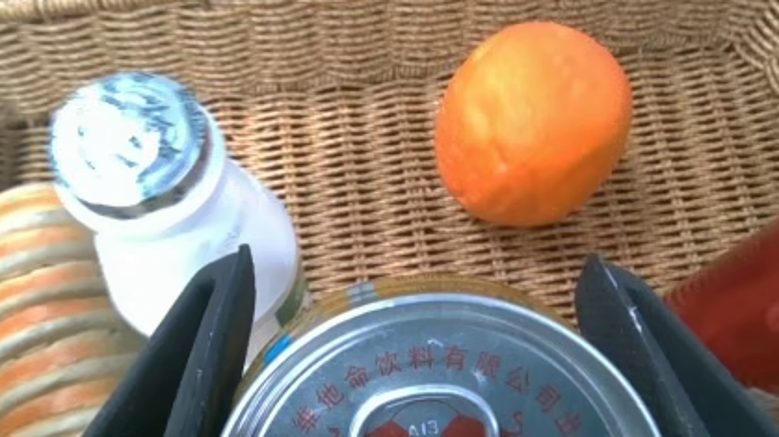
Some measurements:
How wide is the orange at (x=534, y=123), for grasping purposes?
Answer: The orange at (x=534, y=123) is approximately 7.4 cm in width.
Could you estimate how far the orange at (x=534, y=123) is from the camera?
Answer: The scene depth at the orange at (x=534, y=123) is 20.6 cm.
